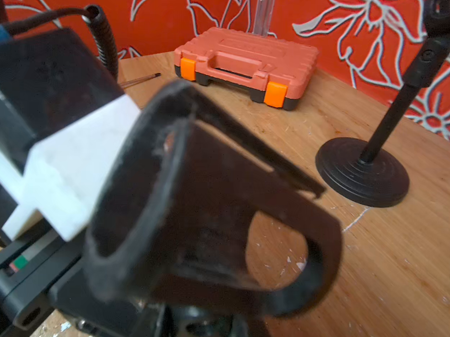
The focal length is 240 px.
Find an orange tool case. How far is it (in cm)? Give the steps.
Location: (247, 64)
Edges: (176, 47), (310, 81)
Apparent span = sqrt((310 - 176)^2 + (81 - 47)^2) = 138 px
Physical span: about 27.5 cm
Depth = focal length * physical span / apparent span = 240 * 27.5 / 138 = 47.8 cm
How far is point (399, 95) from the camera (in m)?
0.268
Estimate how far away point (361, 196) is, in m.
0.300
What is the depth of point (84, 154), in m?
0.059
